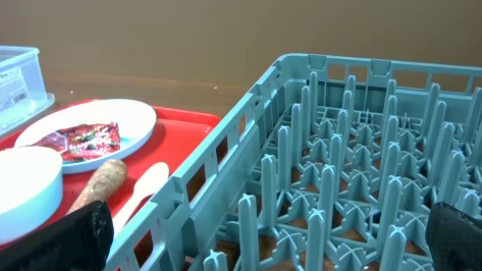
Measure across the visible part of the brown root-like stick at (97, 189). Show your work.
True size: about 2.7 cm
Edges: (89, 181), (106, 199)
Apparent size = sqrt((106 - 89)^2 + (199 - 181)^2) = 25 px
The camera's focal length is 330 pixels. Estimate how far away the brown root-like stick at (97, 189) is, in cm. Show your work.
Depth = focal length * true size / apparent size = 330 * 2.7 / 25 = 35.6 cm
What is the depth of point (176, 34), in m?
0.657
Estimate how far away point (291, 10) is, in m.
0.584
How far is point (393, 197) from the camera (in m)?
0.262
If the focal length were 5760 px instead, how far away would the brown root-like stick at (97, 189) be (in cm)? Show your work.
Depth = focal length * true size / apparent size = 5760 * 2.7 / 25 = 622.1 cm
